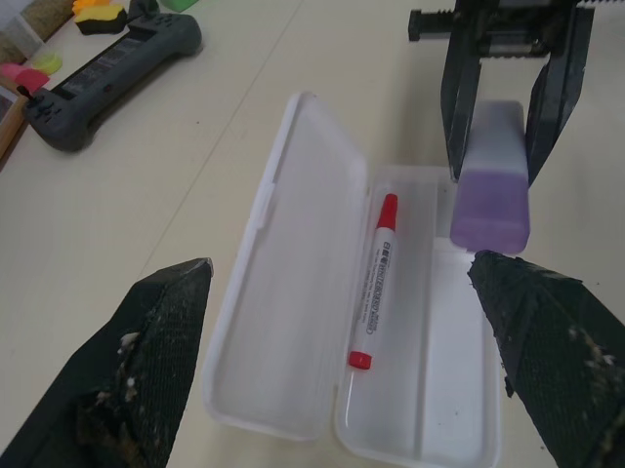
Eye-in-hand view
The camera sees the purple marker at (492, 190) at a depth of 0.154 m.
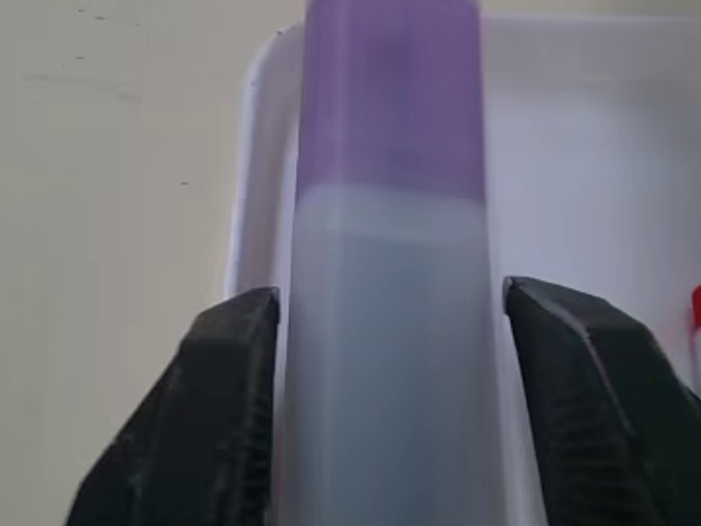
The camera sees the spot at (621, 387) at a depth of 0.071 m.
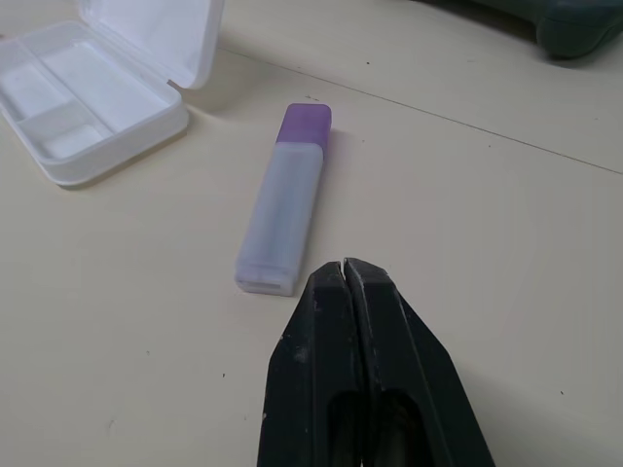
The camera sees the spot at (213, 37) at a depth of 0.213 m.
